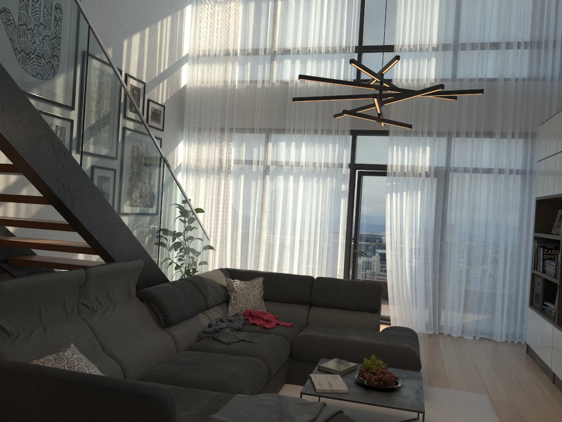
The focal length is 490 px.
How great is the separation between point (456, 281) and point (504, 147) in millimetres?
1658

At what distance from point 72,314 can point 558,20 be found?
587 cm

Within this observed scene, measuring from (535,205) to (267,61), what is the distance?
370cm

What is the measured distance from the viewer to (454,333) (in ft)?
19.0

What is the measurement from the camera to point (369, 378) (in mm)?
2965

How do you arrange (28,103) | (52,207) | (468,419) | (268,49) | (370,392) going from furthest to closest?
1. (268,49)
2. (52,207)
3. (468,419)
4. (370,392)
5. (28,103)

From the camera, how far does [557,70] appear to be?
5.54 metres

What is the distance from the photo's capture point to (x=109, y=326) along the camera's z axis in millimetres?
2997

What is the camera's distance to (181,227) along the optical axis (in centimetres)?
445

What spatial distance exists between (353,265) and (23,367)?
4.93 metres

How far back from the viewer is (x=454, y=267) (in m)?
5.80

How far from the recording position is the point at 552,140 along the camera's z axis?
15.5ft

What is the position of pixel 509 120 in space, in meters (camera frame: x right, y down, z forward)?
(2.65, -1.06, 5.66)

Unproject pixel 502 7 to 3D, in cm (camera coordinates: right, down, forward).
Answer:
(261, -239, 573)

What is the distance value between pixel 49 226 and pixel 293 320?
2215 mm

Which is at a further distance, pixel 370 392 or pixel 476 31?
pixel 476 31

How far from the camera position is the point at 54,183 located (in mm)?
2769

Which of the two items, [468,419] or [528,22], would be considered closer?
[468,419]

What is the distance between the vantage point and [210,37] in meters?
6.70

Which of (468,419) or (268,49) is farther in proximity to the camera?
(268,49)

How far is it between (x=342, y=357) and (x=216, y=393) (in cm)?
145

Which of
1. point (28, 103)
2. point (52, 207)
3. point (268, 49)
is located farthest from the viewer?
point (268, 49)

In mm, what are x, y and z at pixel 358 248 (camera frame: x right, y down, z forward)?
(1052, 502, 6593)
